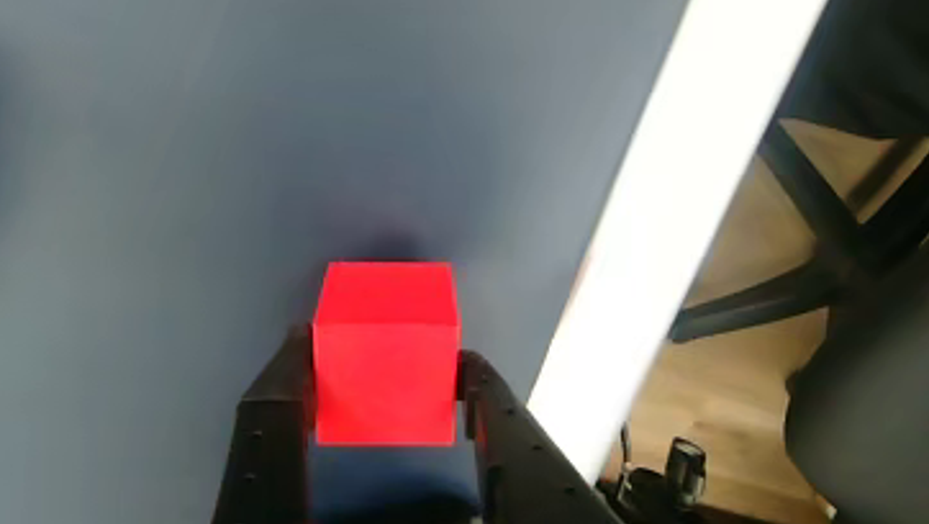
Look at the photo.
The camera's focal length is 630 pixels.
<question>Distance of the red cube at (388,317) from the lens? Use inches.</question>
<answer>Maybe 5.4 in.</answer>
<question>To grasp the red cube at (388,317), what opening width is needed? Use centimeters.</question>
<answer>About 3.1 cm.</answer>
